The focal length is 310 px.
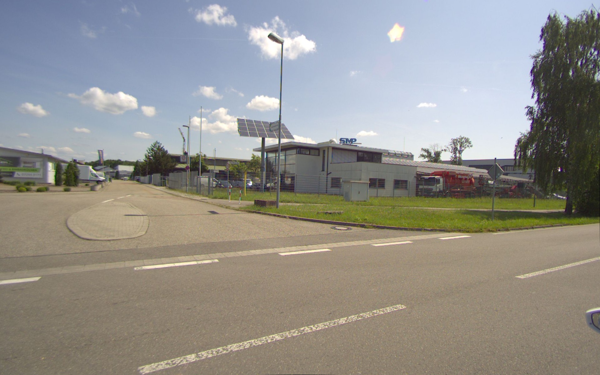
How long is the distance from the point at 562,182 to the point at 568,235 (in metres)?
14.9

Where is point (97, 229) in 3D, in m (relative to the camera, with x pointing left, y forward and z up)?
(5.80, 8.70, -1.09)

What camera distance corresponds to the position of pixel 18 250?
6.53 metres

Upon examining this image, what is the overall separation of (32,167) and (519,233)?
59702 millimetres

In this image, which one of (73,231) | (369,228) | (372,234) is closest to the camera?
(73,231)

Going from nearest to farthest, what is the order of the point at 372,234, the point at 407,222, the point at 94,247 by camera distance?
the point at 94,247
the point at 372,234
the point at 407,222

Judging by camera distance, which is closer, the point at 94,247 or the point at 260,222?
the point at 94,247

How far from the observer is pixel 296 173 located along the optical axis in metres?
44.1

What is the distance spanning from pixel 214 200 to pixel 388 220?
1107cm

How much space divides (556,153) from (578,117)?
3086mm

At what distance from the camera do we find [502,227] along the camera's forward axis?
1285cm

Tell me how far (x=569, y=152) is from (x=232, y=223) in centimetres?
2475

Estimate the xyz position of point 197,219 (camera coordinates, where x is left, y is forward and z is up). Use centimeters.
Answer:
(390, 1145, -107)

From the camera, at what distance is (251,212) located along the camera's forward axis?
14116 mm

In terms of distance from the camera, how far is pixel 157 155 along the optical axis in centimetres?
6852

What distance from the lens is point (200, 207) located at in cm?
1524

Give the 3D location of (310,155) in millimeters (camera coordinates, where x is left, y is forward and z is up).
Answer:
(-1226, 45147, 4811)

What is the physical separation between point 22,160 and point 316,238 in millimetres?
55562

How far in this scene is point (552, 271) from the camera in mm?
6093

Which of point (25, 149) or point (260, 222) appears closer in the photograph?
point (260, 222)

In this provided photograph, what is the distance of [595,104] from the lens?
20800mm

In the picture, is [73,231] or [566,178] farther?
[566,178]

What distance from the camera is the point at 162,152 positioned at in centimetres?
6911
